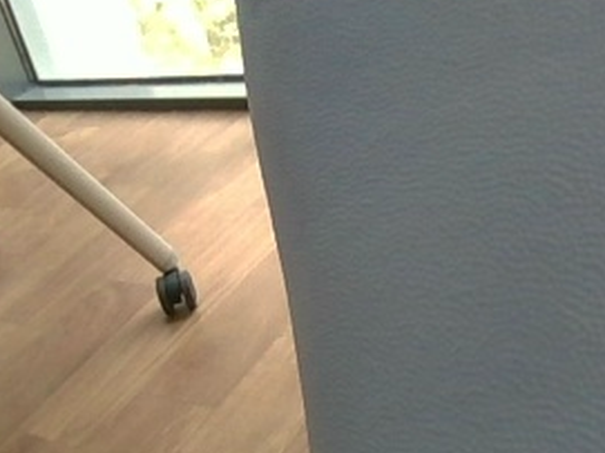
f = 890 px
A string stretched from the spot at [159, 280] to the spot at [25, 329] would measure twenty-three centimetres.
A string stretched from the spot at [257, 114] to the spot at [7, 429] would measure one hundred three centimetres.
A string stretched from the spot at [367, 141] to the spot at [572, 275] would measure two centimetres.
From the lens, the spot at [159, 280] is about one hundred sixteen centimetres away.
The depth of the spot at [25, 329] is one hundred twenty-three centimetres.
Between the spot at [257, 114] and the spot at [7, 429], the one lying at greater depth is the spot at [7, 429].
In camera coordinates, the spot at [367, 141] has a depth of eight centimetres.
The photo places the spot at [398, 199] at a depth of eight centimetres.
